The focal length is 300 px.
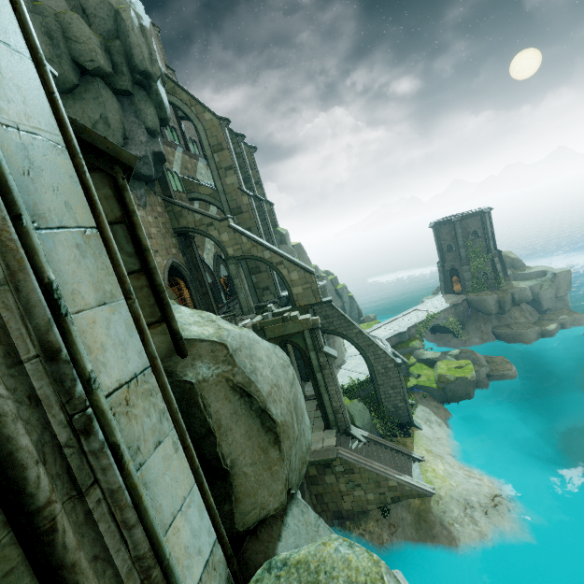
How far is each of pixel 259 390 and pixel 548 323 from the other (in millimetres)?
42017

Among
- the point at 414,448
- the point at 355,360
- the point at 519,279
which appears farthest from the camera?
the point at 519,279

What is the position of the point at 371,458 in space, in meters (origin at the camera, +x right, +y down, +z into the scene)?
(4.92, 10.31, 18.56)

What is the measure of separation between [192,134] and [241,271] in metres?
19.3

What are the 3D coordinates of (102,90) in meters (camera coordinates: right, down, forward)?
(-10.65, -11.33, 16.74)

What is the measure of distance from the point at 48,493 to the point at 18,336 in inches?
28.7

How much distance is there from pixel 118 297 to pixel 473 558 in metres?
21.5

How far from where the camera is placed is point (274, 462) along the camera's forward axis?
9.91ft

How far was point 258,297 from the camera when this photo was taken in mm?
27281

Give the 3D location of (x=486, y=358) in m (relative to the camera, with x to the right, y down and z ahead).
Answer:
(19.90, 6.79, 30.73)

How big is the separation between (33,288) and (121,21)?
78.0ft

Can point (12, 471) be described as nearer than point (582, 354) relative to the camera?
Yes

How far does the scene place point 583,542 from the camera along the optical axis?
574 inches

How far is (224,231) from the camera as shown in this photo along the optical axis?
22184 mm

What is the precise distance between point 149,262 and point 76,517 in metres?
1.89

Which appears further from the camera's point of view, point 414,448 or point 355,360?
point 355,360

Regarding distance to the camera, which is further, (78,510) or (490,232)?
(490,232)

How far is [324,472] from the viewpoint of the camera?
58.9 ft

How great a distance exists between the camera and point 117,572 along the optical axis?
1.56 metres

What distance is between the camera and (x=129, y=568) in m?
1.61

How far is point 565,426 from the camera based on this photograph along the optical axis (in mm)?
26075

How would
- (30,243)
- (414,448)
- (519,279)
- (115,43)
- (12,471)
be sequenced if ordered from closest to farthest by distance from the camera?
(12,471), (30,243), (115,43), (414,448), (519,279)

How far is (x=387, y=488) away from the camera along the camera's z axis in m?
17.5
